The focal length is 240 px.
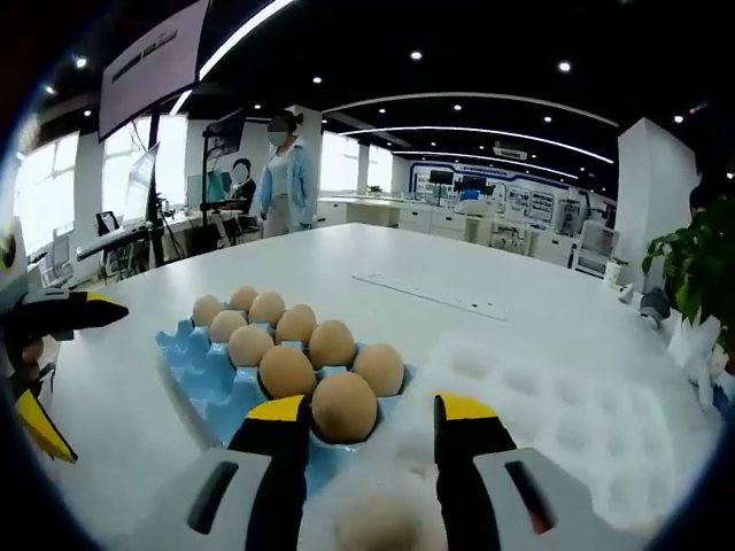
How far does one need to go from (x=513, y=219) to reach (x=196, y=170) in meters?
5.38

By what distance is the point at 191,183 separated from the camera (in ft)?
10.00

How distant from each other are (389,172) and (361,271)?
6.43 meters

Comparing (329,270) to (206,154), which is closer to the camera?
(329,270)

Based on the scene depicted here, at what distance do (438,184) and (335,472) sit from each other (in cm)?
611.3

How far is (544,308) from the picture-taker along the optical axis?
38.2 cm

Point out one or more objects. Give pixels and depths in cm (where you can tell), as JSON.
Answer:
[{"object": "blue tray", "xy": [202, 356], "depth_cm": 18.3}, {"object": "white tray", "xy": [551, 402], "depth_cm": 14.2}, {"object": "blurred egg", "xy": [379, 522]}]

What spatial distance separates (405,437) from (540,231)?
271.0cm

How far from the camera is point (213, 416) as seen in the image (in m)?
0.12

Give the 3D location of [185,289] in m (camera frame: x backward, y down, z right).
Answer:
(-0.364, 0.009, -0.355)

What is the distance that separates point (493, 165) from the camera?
564.9 cm

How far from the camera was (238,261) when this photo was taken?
539 mm

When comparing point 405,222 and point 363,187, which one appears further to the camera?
point 363,187

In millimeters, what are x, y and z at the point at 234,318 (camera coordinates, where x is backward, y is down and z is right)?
(-199, 31, -127)

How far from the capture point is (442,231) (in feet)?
8.35

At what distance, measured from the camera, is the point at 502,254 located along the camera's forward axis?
0.80m

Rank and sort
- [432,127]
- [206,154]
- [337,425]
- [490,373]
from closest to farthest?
[337,425], [490,373], [206,154], [432,127]

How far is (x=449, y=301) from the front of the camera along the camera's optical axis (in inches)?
15.42
